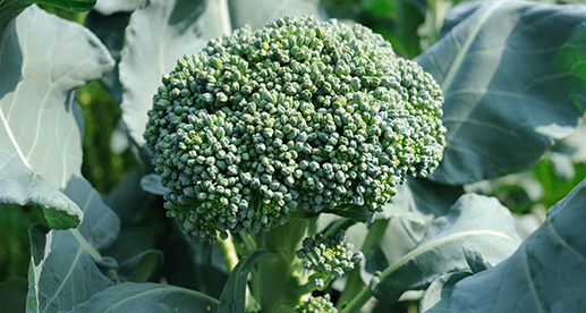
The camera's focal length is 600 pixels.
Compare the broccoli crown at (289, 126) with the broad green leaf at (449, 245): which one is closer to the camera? the broccoli crown
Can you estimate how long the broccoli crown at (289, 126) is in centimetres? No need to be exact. 12 centimetres
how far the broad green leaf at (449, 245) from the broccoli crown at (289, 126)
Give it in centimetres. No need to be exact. 10 centimetres
